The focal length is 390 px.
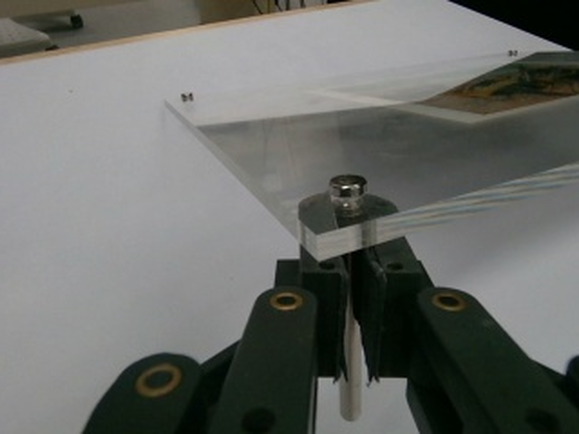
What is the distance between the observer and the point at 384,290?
0.250 feet

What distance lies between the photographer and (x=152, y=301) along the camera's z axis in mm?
169

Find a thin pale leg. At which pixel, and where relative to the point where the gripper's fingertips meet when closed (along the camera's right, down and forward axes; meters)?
(351, 380), offset (0.001, 0.032, -0.019)

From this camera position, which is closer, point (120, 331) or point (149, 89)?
point (120, 331)

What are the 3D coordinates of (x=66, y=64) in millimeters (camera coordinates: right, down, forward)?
(-176, -121, 315)

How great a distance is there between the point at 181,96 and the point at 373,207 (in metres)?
0.236

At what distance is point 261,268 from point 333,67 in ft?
0.727

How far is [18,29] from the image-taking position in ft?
4.820

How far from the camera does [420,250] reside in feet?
0.641

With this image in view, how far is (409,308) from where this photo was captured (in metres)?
0.076

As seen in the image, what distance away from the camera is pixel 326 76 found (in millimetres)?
324

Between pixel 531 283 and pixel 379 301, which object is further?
pixel 531 283

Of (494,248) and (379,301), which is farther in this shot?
(494,248)

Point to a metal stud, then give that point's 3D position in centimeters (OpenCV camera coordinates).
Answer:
[348, 188], at (1.4, -0.7, 9.4)

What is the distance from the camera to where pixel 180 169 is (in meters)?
0.232

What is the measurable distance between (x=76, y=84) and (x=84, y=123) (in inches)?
2.22

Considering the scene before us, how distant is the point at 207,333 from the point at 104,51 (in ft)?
0.928

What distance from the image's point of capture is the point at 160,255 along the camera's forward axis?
0.612 feet

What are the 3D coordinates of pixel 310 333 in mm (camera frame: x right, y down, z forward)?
(3, 19, 64)
